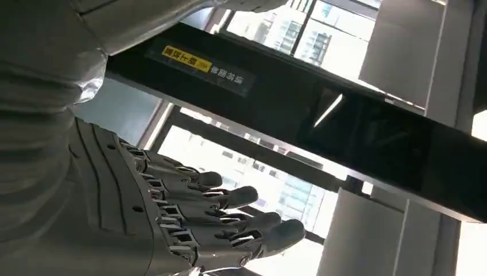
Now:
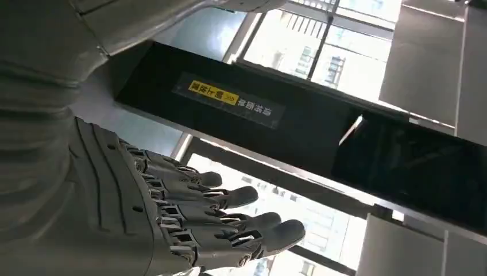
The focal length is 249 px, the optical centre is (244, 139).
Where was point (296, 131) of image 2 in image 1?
[266, 100]
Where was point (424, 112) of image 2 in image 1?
[399, 94]
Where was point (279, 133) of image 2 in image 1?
[250, 101]
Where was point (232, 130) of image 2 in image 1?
[204, 96]
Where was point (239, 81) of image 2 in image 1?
[213, 49]
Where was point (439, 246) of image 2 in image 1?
[400, 217]
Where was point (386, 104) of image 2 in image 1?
[364, 84]
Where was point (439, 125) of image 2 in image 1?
[412, 106]
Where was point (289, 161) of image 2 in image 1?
[257, 128]
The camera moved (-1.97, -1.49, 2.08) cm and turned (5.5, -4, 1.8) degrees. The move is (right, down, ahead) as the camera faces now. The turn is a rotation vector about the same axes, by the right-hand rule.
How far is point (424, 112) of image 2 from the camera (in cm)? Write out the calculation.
Same point in image 1: (399, 94)
Lens distortion: small
Without the rotation = (399, 94) rotated by (-5.5, 4, -1.8) degrees = (421, 112)
Parallax in x = 421 - 424 = -3 px, too small to triangulate
Estimated depth ≈ 280.7 cm
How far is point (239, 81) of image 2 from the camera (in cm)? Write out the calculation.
Same point in image 1: (213, 49)
Lens distortion: small
Without the rotation = (213, 49) rotated by (-5.5, 4, -1.8) degrees = (229, 76)
Parallax in x = 229 - 239 = -10 px
Pixels from centre = 229 - 244 = -15 px
Depth = (focal length * move right - pixels from centre * move ahead) / parallax = (249 * (-1.97) - (-15) * 2.08) / (-10) = (-490.53 - (-31.2)) / (-10) = -459.33 / (-10) = 45.9 cm
